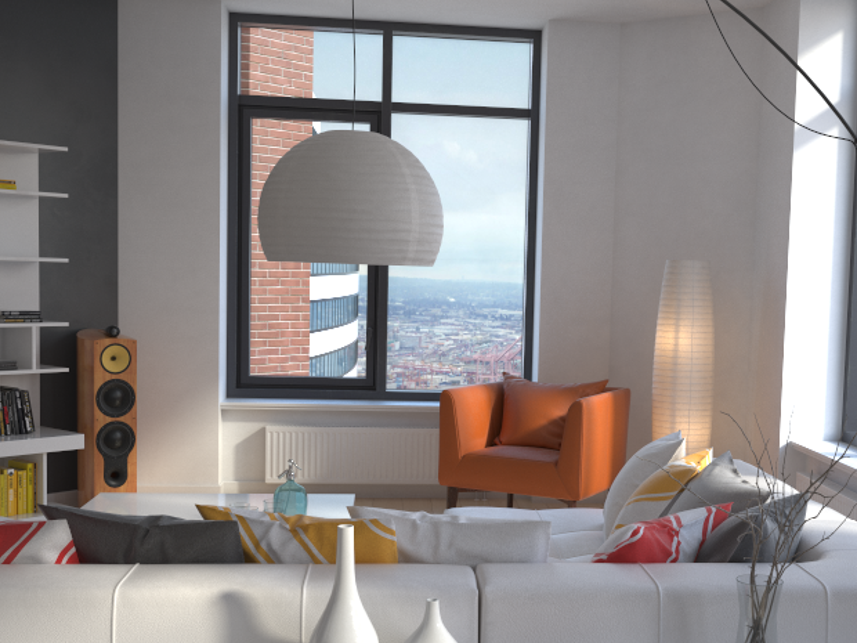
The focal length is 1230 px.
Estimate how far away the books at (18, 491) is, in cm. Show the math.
Edges: (18, 470), (22, 514)
Real span ≈ 23.8 cm
Apparent span = √((22 − 18)² + (514 − 470)²) = 44 px
Distance from the camera = focal length × real span / apparent span = 1230 × 23.8 / 44 = 665.3 cm
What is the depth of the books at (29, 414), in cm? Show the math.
Edges: (26, 389), (31, 433)
Real span ≈ 24.1 cm
Apparent span = √((31 − 26)² + (433 − 389)²) = 44 px
Distance from the camera = focal length × real span / apparent span = 1230 × 24.1 / 44 = 673.7 cm
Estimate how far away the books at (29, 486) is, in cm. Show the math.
Edges: (21, 460), (24, 513)
Real span ≈ 29.1 cm
Apparent span = √((24 − 21)² + (513 − 460)²) = 53 px
Distance from the camera = focal length × real span / apparent span = 1230 × 29.1 / 53 = 675.3 cm
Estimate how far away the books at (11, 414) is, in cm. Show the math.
Edges: (9, 387), (12, 435)
Real span ≈ 25.8 cm
Apparent span = √((12 − 9)² + (435 − 387)²) = 48 px
Distance from the camera = focal length × real span / apparent span = 1230 × 25.8 / 48 = 661.1 cm
